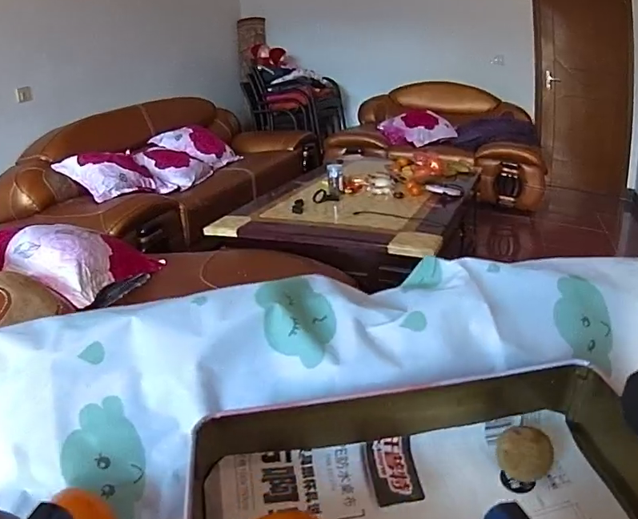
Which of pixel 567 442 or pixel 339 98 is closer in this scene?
pixel 567 442

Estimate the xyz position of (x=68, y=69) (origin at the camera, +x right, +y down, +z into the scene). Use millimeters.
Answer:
(-1484, -1264, 2607)

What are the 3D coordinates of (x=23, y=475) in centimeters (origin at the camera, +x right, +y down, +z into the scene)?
(-15.2, 10.4, 20.0)

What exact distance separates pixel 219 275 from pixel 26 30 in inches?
85.67

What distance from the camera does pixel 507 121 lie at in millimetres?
3393

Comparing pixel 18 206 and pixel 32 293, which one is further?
pixel 18 206

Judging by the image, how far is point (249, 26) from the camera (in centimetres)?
430.9

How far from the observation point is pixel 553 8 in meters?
3.470

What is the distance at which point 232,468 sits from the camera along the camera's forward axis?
20.8cm

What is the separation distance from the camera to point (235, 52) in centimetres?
429.2

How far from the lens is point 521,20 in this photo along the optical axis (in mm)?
3604

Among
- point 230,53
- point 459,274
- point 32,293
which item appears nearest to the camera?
point 459,274

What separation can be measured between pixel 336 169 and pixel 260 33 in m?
3.071

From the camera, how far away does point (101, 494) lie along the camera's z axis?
0.203 metres

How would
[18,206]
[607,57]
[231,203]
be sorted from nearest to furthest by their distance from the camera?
[18,206] < [231,203] < [607,57]

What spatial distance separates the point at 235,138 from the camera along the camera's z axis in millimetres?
3581

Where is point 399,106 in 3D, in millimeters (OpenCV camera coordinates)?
(661, -1260, 3837)

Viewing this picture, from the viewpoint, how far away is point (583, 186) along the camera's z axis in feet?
12.874

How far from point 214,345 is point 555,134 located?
4369 mm

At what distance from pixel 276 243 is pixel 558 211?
9.060 ft

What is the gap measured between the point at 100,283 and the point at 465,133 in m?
2.899

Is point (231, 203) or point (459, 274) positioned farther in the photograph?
point (231, 203)

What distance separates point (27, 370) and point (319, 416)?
0.157 metres
